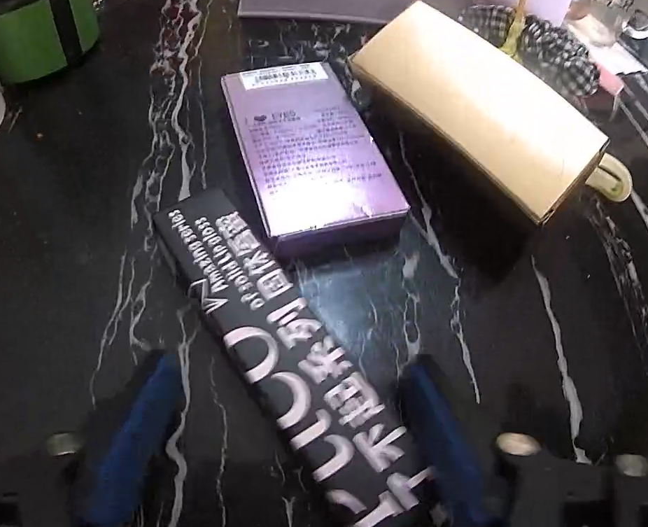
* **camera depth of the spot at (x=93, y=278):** 5.2 inches
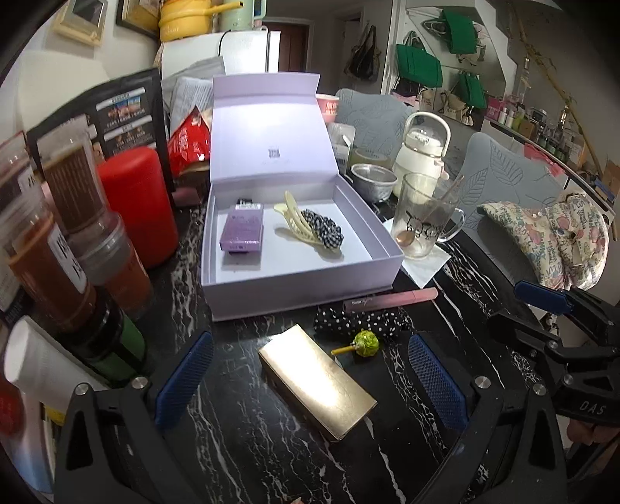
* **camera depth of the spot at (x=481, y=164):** 19.2 inches
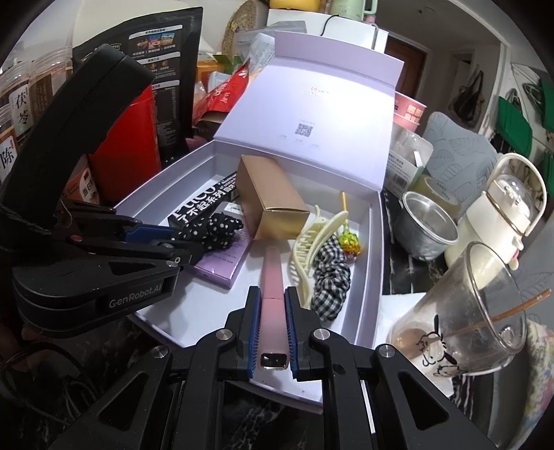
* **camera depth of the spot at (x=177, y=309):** 6.0 inches
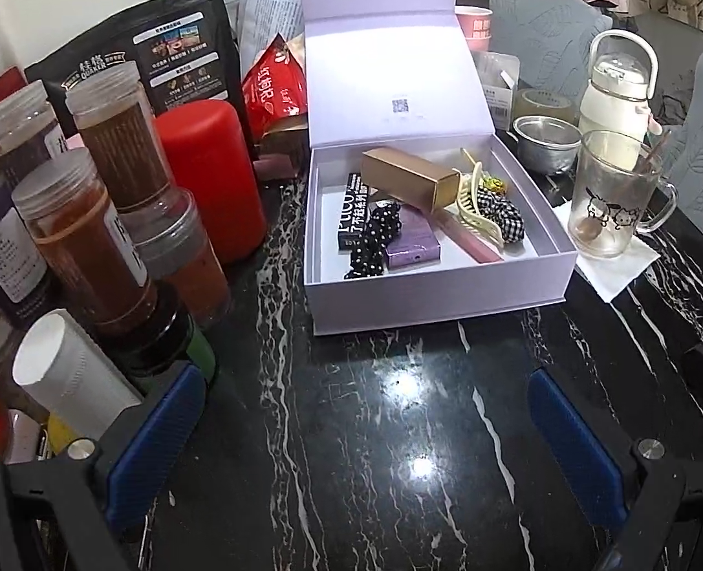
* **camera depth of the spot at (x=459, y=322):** 12.5 inches
